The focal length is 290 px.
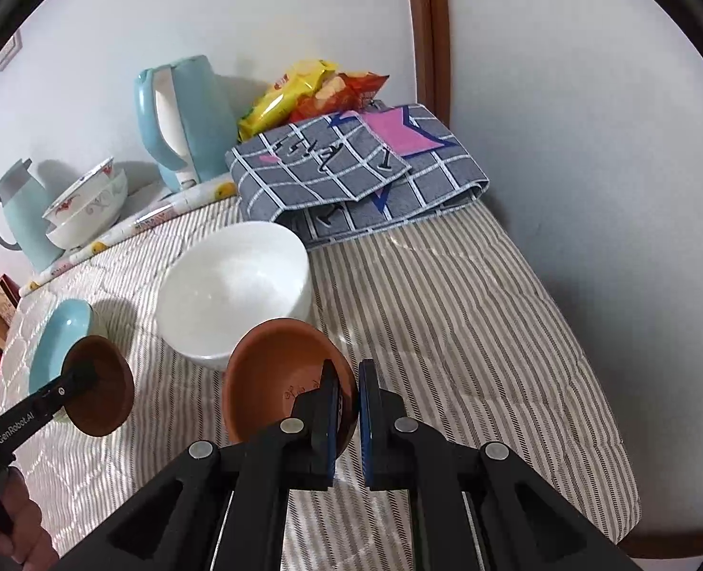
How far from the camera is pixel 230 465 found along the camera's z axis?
6.3 cm

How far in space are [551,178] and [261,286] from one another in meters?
0.38

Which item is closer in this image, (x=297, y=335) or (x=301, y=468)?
(x=301, y=468)

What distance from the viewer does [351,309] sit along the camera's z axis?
23.9 centimetres

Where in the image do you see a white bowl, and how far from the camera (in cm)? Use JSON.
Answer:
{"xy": [234, 293], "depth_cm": 23.7}

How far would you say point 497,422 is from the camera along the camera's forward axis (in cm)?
17.0

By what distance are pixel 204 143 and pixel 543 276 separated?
535 mm

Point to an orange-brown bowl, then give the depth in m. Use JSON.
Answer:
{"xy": [281, 369], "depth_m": 0.132}

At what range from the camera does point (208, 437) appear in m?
0.18

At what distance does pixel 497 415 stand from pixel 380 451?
0.15 meters

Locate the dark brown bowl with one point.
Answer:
(100, 388)

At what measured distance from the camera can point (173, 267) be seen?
208 millimetres

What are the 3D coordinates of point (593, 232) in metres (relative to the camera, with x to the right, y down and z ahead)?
(0.290, -0.066, 0.259)

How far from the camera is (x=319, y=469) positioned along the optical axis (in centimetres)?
6.3

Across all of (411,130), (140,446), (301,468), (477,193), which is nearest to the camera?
(301,468)

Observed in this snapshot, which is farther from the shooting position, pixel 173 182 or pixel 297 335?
pixel 173 182

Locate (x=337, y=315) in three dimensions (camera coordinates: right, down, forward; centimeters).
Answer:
(-1.1, 2.4, 23.7)

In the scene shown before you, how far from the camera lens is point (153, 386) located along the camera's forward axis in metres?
0.21

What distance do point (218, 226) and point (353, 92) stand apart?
9.82 inches

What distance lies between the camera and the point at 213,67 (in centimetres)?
36.6
